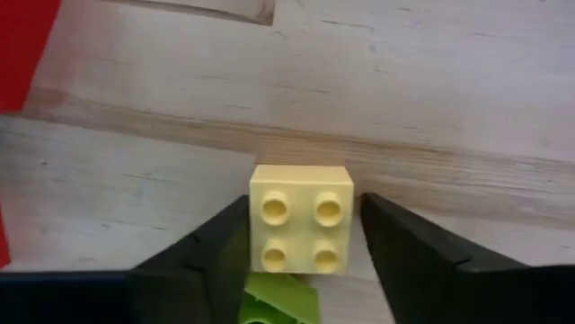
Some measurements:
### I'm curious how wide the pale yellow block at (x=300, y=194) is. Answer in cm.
3.1 cm.

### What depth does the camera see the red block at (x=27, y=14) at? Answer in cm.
8.8 cm.

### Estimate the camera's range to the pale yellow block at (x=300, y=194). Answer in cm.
8.8 cm.

